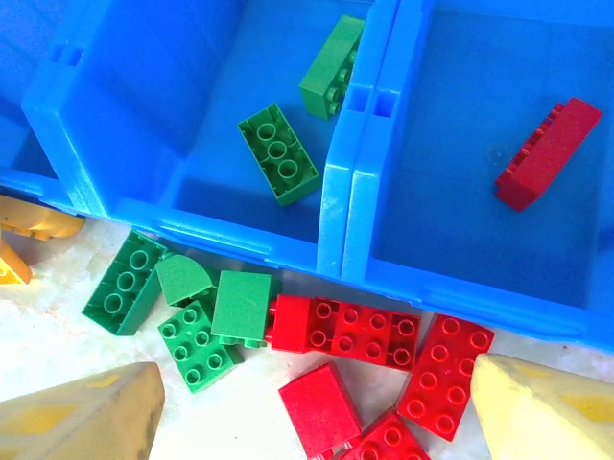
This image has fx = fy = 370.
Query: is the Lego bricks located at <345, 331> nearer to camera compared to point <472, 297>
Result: No.
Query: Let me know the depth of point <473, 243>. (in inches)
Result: 9.3 in.
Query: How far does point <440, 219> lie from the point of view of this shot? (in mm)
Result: 244 mm.
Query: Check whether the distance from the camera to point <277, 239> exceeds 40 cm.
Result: No.
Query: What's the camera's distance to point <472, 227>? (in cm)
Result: 24.0 cm.
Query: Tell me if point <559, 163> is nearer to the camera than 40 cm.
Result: Yes.
